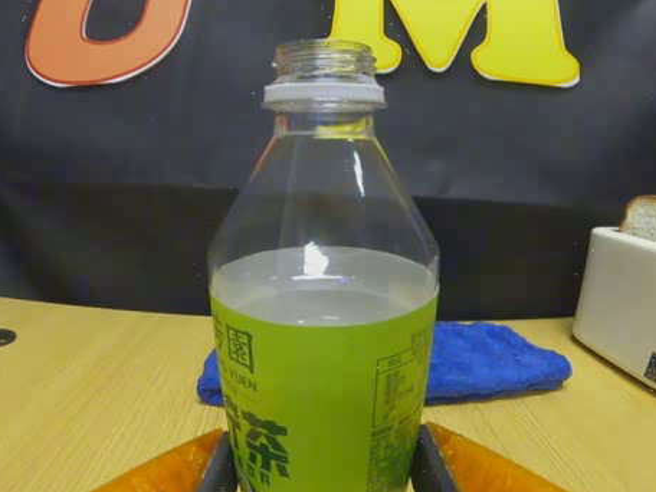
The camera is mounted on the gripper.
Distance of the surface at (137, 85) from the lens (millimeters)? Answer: 495 mm
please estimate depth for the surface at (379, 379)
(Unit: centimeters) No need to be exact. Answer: 10 cm
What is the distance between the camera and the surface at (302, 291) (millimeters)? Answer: 97 mm
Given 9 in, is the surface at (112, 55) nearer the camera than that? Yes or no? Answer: No
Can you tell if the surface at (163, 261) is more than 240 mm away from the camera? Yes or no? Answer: Yes
